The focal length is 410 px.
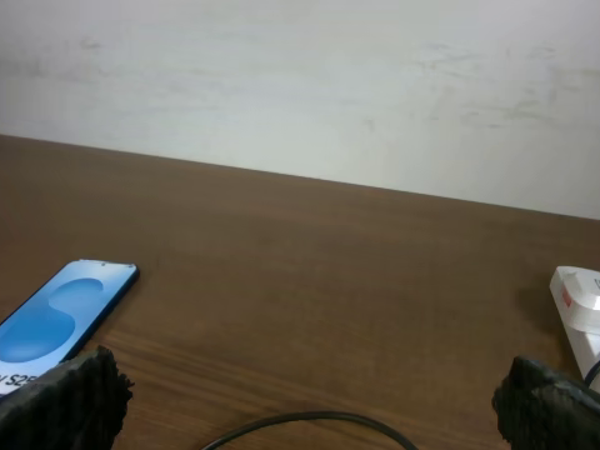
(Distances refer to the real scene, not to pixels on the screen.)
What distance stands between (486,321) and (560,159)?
0.308 metres

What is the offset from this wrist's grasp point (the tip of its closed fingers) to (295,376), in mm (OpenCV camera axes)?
(-6, 80, 213)

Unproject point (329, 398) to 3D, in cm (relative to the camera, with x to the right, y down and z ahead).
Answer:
(2.1, 12.5, 29.1)

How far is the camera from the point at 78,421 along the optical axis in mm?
81

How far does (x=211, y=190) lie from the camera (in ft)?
1.956

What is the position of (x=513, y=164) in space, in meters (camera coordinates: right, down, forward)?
(0.300, -0.085, 0.557)

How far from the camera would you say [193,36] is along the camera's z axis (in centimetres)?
60.1

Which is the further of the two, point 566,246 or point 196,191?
point 196,191

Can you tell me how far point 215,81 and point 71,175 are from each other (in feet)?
0.859

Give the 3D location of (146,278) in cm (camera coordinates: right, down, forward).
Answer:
(-15.2, 5.3, 41.0)

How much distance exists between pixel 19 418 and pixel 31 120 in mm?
845

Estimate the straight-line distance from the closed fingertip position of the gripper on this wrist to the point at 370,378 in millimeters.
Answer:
234

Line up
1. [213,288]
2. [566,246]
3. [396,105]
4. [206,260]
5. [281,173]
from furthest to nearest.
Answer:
[281,173] → [396,105] → [566,246] → [206,260] → [213,288]

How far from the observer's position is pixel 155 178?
630 millimetres

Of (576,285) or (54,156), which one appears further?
(54,156)

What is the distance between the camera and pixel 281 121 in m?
0.622

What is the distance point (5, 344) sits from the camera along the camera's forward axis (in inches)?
12.57

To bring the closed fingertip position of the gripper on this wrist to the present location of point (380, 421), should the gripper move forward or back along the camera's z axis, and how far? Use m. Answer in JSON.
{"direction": "forward", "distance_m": 0.180}

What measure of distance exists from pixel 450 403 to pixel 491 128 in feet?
1.300

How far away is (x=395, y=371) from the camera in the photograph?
0.313 m

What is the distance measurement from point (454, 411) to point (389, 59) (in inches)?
17.32

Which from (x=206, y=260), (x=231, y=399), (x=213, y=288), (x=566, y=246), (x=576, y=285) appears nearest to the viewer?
(x=231, y=399)

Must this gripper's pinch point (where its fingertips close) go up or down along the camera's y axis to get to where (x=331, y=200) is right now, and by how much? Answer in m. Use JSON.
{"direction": "up", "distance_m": 0.069}

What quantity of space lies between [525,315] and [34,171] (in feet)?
2.288

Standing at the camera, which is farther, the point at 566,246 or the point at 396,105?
the point at 396,105

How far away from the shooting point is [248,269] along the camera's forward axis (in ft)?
1.406

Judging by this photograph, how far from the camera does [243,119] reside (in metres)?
0.638
